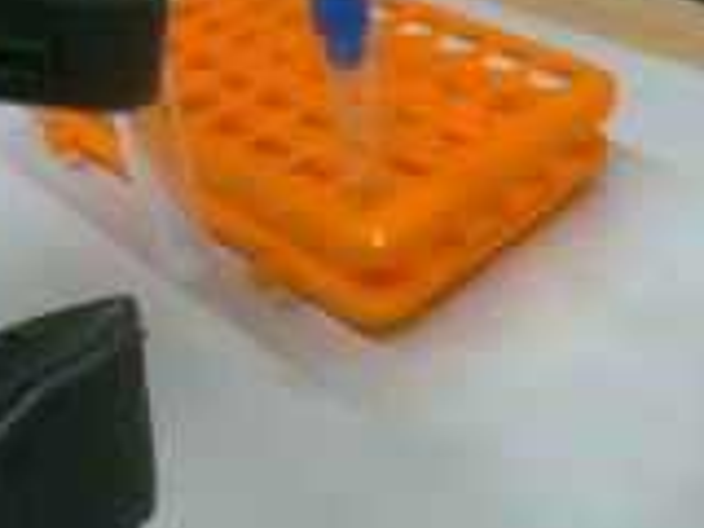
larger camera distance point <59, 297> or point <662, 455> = point <59, 297>
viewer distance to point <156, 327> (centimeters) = 33.5
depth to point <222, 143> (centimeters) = 32.7
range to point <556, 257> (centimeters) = 33.0
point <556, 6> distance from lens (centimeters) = 52.1
